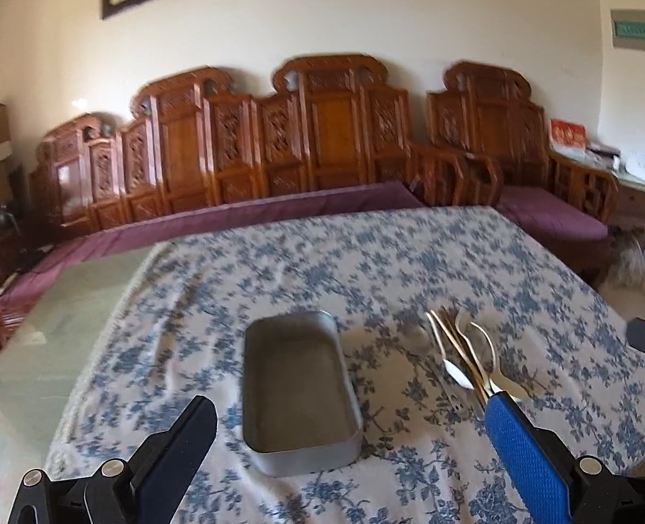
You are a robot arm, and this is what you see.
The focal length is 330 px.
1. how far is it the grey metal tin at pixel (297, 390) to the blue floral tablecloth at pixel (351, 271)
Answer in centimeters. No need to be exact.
About 29 cm.
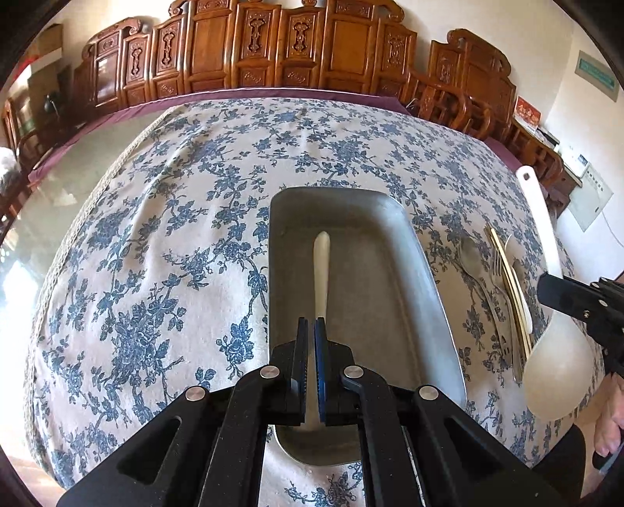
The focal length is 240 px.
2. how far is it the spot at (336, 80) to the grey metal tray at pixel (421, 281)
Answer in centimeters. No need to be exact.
About 120 cm.
